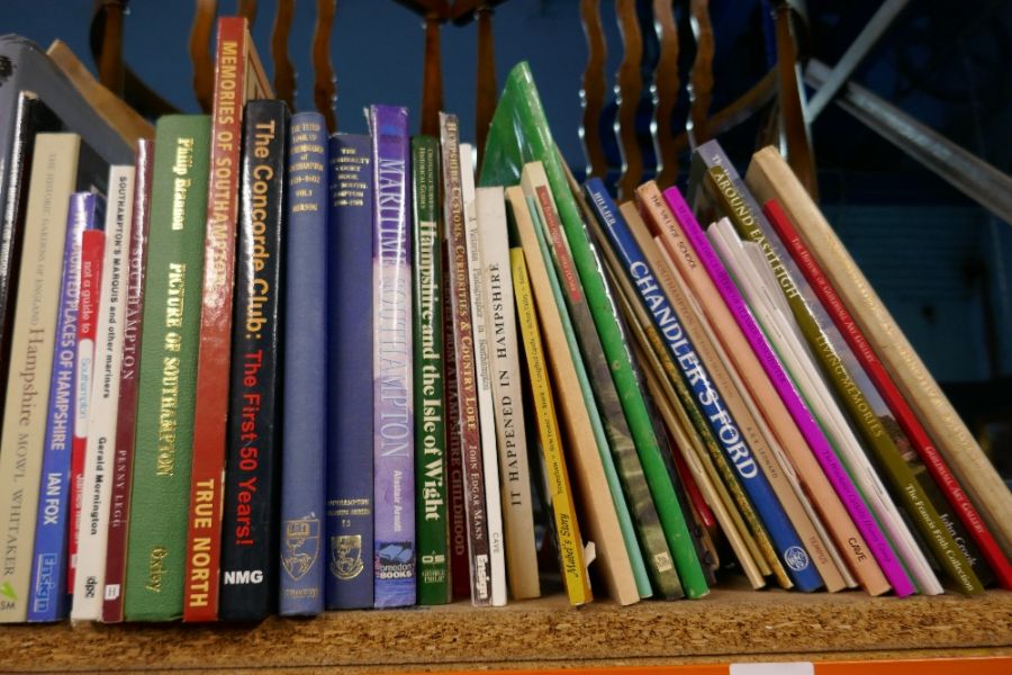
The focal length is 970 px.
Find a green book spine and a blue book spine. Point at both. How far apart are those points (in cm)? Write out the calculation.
Green book spine: pixel (598, 297), depth ≈ 51.9 cm
Blue book spine: pixel (305, 372), depth ≈ 47.1 cm
Gap across the image ≈ 15.2 cm
Depth gap = 51.9 − 47.1 = 4.8 cm
Straight-line distance = √(gap across the image² + depth gap²) = √(15.2² + 4.8²) = 15.9 cm
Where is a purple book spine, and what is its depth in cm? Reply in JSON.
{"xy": [392, 362], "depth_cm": 49.2}
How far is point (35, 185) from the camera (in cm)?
51.7
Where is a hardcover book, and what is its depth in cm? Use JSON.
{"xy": [219, 309], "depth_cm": 47.3}
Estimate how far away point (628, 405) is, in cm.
50.0
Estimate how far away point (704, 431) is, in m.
0.517
